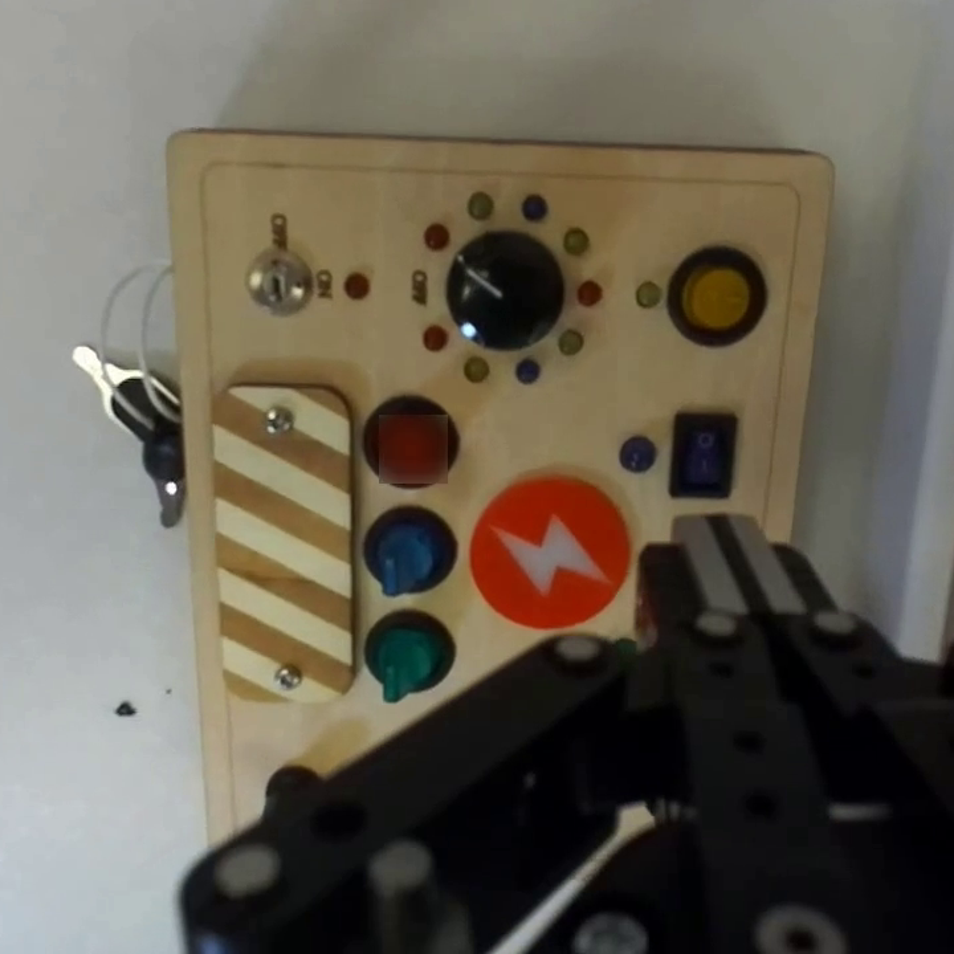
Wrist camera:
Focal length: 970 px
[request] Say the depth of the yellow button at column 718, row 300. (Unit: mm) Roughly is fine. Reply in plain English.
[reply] Its depth is about 225 mm.
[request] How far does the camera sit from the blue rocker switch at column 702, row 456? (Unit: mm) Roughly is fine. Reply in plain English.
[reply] Approximately 236 mm.
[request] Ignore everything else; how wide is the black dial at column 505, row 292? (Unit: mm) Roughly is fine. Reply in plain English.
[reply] 26 mm, roughly.
